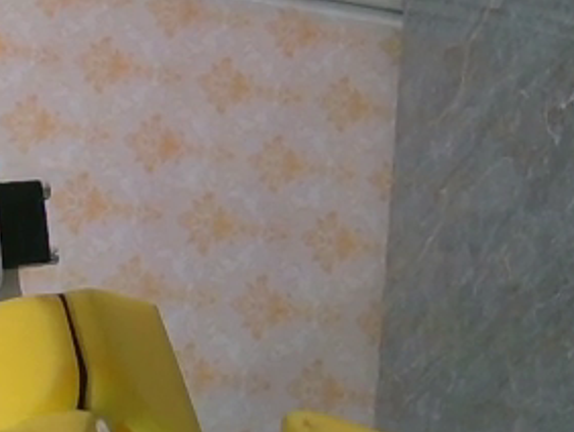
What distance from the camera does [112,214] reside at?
753mm

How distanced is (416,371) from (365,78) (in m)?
0.327

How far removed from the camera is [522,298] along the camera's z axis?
48.3 centimetres

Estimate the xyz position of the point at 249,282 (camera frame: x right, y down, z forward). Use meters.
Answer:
(-0.038, 0.062, 0.771)

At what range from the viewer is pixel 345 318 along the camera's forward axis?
0.785 m

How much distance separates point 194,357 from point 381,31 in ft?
1.259

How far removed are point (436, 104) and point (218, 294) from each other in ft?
0.889

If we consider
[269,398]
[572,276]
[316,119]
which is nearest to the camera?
[572,276]

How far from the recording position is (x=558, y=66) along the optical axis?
0.471 m

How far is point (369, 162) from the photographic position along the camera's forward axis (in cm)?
81.5

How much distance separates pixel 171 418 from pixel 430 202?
0.540 m

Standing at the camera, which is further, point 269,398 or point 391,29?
point 391,29

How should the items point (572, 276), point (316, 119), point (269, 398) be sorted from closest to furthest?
point (572, 276)
point (269, 398)
point (316, 119)

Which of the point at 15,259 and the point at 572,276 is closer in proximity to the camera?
the point at 15,259

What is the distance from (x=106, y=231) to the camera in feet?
2.458

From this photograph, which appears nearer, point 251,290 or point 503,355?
point 503,355

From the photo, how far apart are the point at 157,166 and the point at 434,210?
0.279 meters

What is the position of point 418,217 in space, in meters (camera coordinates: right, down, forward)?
(0.104, -0.001, 0.662)

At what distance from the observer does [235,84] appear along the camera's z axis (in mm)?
797

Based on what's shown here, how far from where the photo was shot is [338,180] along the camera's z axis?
805mm

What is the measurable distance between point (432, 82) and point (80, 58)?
342 mm

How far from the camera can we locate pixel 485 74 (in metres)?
0.570

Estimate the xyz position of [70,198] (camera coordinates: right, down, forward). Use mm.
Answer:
(-208, -17, 746)
